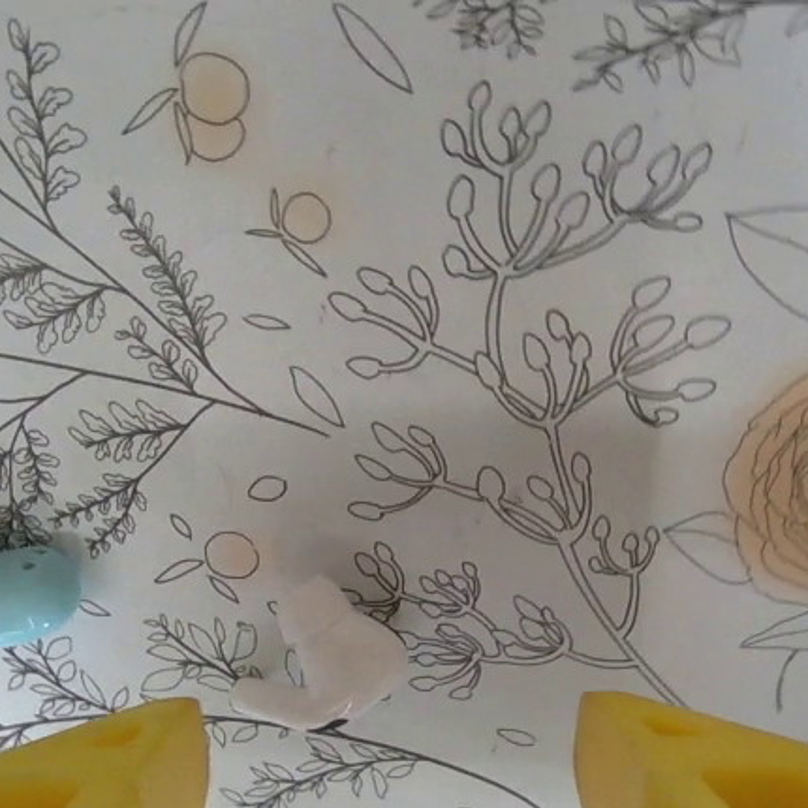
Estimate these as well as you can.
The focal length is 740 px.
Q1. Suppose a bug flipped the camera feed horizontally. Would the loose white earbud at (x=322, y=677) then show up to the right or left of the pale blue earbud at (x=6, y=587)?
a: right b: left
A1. b: left

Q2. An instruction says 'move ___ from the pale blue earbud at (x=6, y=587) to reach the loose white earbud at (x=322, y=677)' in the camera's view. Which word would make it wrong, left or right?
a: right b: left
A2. b: left

